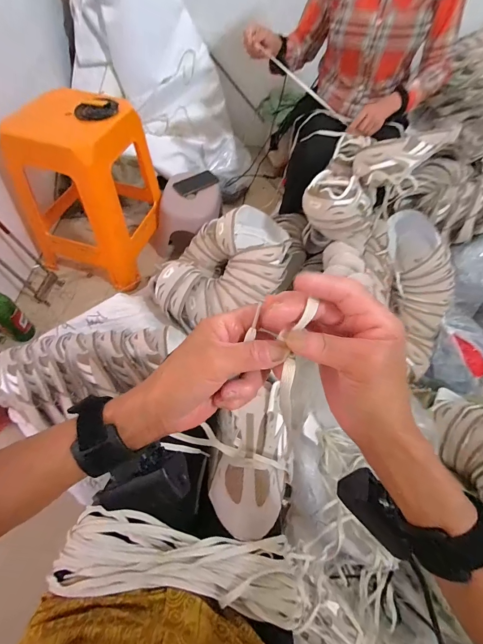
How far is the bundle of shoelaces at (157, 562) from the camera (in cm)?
38.5
